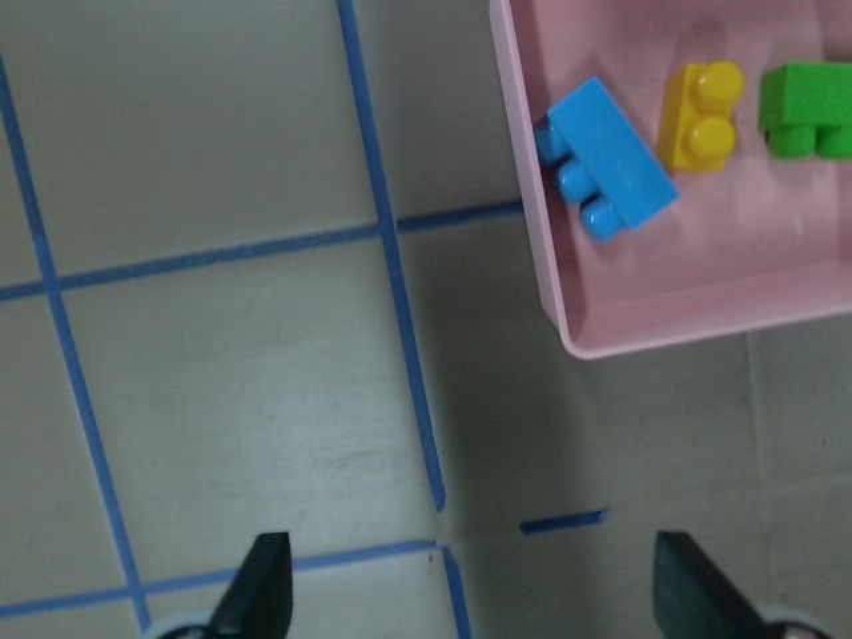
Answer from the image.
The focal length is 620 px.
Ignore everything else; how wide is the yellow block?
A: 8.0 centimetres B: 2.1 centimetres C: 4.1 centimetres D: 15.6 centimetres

C

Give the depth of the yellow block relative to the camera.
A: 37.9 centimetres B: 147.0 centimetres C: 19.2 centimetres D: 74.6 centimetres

A

